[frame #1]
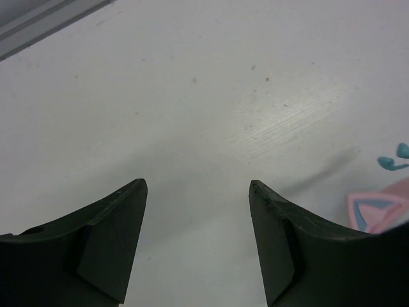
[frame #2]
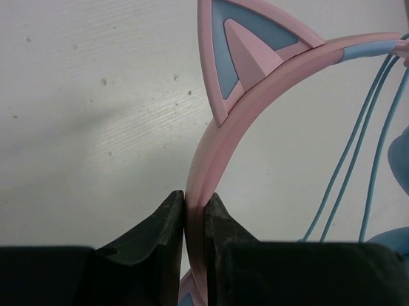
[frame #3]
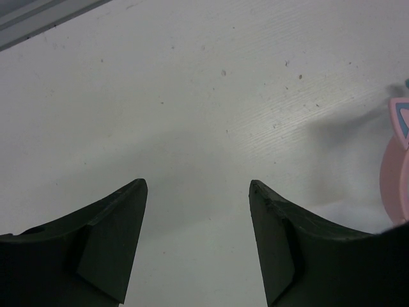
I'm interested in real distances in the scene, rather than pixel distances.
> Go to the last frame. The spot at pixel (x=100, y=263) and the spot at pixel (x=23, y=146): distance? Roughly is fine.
I'd say 38 centimetres.
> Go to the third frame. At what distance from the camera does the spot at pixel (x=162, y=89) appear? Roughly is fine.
Estimated at 36 centimetres.
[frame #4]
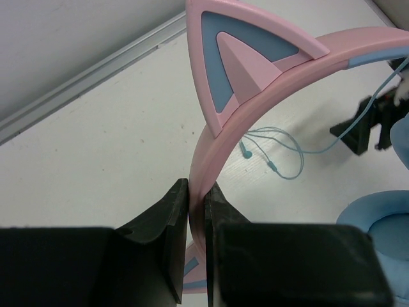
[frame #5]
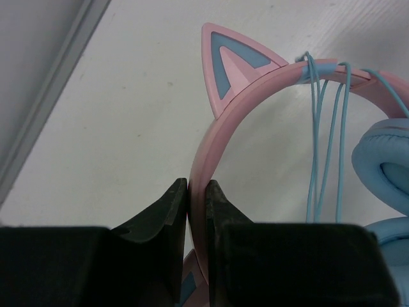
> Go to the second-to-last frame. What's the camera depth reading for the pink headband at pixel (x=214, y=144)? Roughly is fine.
It's about 11 centimetres away.
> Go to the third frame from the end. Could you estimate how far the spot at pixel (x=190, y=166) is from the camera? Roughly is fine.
The camera is 36 centimetres from the spot at pixel (x=190, y=166).
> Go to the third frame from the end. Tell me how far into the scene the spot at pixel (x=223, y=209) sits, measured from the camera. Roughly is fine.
It's roughly 36 centimetres from the lens.
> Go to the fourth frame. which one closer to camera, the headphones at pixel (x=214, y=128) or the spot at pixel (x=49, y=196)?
the headphones at pixel (x=214, y=128)
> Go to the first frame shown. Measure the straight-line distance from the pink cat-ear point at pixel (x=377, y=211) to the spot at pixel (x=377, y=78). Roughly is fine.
Best guess: 20 centimetres.
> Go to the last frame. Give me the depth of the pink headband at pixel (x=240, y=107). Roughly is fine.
13 centimetres from the camera.
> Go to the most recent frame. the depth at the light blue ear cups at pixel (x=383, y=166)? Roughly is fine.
That's 17 centimetres.
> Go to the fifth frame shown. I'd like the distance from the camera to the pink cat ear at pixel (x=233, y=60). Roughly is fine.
Looks like 13 centimetres.
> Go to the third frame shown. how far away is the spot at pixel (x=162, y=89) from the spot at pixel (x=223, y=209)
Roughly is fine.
Approximately 19 centimetres.
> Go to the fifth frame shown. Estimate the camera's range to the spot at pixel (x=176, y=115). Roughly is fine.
That's 39 centimetres.
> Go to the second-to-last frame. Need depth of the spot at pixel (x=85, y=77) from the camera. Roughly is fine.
Estimated at 56 centimetres.
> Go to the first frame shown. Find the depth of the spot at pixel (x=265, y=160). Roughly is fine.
About 37 centimetres from the camera.
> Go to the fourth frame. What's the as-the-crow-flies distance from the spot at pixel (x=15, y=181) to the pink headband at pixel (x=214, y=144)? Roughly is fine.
About 55 centimetres.
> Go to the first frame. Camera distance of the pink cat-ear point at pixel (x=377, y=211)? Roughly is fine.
I'd estimate 37 centimetres.
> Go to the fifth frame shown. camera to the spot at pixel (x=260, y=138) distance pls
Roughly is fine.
36 centimetres, roughly.
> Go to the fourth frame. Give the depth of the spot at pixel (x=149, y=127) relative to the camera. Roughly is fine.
Estimated at 53 centimetres.
